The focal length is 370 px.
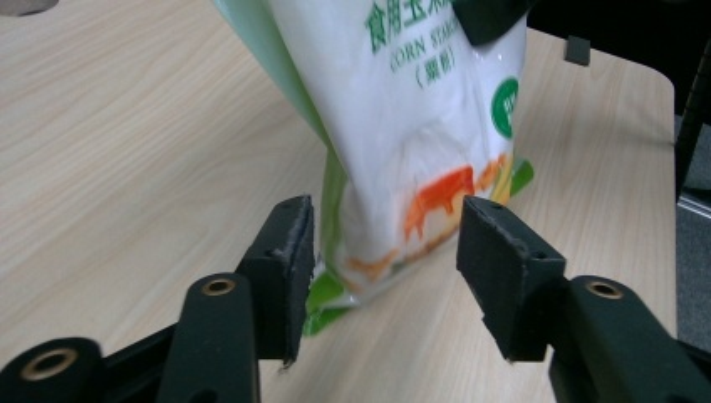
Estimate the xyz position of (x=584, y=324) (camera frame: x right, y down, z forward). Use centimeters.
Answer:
(3.9, 2.1, 6.2)

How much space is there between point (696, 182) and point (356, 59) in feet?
5.000

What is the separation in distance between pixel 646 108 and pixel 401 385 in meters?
0.295

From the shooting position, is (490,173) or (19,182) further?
(19,182)

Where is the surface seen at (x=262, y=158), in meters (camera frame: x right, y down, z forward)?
(-0.057, -0.026, 0.222)

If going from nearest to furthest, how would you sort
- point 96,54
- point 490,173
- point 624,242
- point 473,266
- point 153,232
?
point 473,266 < point 490,173 < point 153,232 < point 624,242 < point 96,54

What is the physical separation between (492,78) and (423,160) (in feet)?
0.145

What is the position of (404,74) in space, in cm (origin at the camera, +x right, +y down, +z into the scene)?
(1.6, -4.1, 11.7)

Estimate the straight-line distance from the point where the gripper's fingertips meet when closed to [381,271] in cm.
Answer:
3.3

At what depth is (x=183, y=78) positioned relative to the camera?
26.2cm

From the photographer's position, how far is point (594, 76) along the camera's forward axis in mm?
311

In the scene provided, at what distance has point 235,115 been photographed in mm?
244

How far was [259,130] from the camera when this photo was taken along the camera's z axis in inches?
9.34

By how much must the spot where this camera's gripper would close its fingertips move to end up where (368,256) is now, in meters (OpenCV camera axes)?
(-0.005, 0.012, 0.021)

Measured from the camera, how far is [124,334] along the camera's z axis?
15.6cm

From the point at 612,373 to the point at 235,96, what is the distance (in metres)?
0.256

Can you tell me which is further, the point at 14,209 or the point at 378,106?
the point at 14,209

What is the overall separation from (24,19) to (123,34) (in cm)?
7.9

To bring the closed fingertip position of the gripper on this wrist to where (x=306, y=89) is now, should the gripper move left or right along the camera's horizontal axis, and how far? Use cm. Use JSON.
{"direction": "left", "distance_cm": 2.4}

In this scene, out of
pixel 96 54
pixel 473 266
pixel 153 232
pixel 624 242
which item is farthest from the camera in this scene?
pixel 96 54

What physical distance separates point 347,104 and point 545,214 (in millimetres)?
163

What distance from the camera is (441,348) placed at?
0.164 meters

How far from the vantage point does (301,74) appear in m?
0.100

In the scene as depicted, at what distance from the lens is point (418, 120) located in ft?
0.410

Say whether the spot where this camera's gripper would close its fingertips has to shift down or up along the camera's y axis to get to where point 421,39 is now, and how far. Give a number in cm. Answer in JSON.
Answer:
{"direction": "up", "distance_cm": 5.9}

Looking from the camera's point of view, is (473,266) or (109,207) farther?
(109,207)

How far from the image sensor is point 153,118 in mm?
236
